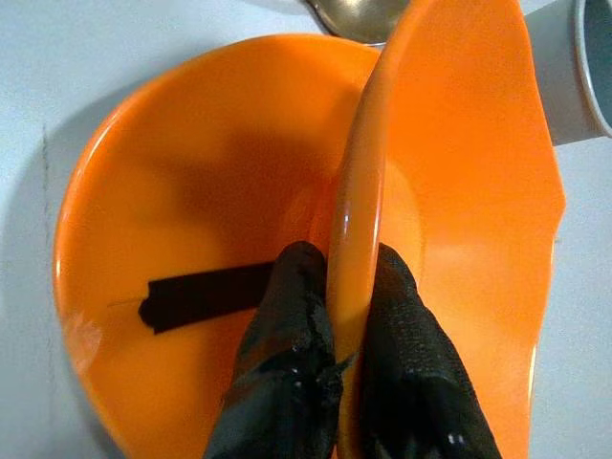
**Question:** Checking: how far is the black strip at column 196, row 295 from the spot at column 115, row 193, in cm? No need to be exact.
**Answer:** 4 cm

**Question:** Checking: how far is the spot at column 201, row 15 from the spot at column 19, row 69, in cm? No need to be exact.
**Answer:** 6 cm

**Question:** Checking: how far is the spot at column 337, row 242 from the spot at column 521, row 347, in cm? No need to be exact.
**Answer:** 16 cm

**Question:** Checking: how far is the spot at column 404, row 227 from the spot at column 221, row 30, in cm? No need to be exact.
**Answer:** 11 cm

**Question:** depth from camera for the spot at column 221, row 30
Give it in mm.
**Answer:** 147 mm

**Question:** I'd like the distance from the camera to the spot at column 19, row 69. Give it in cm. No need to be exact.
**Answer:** 11 cm

